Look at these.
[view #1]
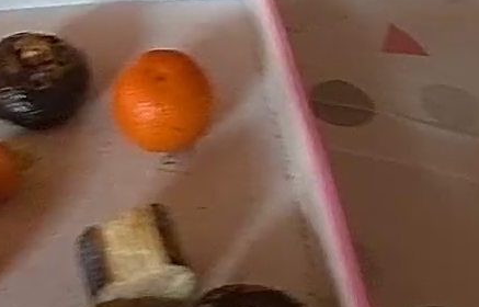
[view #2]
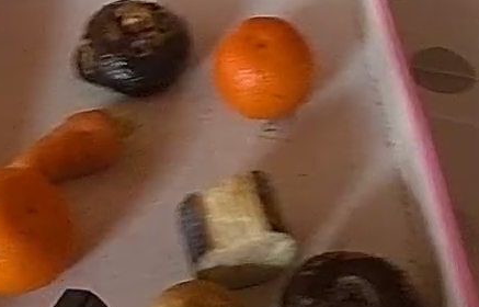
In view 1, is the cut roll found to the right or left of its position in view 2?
left
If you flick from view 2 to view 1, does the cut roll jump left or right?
left
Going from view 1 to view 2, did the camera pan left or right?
left
